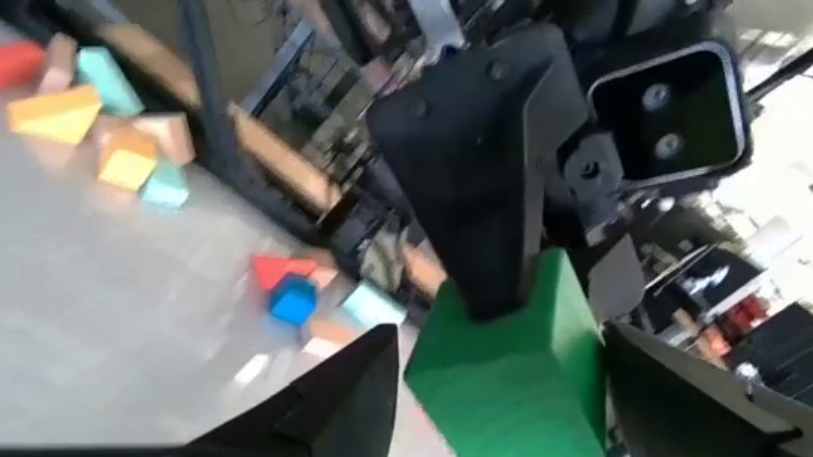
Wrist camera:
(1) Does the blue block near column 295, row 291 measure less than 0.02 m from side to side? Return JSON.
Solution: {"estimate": false}
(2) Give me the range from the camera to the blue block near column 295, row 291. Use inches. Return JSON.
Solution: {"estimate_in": 16.2}
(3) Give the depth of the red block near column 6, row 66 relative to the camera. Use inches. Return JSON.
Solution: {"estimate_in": 13.8}
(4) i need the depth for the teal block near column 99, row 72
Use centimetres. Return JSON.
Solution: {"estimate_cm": 40.6}
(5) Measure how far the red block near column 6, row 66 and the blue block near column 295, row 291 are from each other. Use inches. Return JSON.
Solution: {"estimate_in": 10.3}
